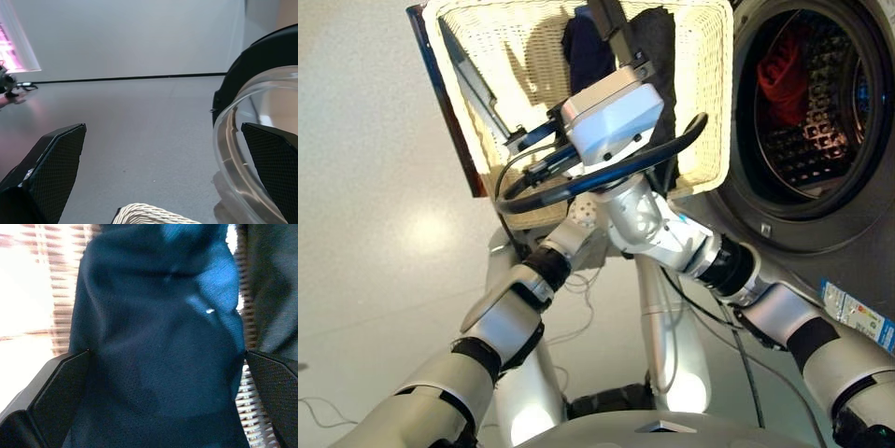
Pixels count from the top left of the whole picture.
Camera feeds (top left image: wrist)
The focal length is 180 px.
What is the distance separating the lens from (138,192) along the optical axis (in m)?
0.786

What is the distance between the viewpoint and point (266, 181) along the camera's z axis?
0.085 metres

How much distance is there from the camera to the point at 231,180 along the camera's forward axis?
381 millimetres

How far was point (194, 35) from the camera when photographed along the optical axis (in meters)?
1.552

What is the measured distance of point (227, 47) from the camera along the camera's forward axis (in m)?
1.528

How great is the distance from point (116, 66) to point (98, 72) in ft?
0.810

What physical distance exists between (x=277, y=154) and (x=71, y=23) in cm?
211.1

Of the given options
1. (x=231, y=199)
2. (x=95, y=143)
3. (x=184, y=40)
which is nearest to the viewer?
(x=231, y=199)

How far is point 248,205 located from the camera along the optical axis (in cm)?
35.7

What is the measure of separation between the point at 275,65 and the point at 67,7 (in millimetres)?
1968

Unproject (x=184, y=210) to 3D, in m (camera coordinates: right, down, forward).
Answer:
(0.139, 0.375, 0.686)

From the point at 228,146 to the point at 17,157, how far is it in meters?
1.251

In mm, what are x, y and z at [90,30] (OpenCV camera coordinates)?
(-575, -805, 1796)

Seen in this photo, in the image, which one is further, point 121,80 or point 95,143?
point 121,80

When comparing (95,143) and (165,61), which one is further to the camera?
(165,61)

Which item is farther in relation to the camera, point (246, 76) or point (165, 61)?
point (165, 61)

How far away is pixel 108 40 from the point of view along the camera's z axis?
181.1cm

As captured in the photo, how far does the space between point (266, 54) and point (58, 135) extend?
1.095 ft

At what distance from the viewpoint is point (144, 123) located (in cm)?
122.9

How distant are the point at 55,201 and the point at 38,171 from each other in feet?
0.057

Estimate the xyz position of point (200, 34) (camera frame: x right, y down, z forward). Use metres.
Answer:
(0.447, -0.651, 1.532)

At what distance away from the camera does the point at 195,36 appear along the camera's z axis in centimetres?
155.7

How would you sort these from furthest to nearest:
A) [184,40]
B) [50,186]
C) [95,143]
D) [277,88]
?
[184,40], [95,143], [277,88], [50,186]
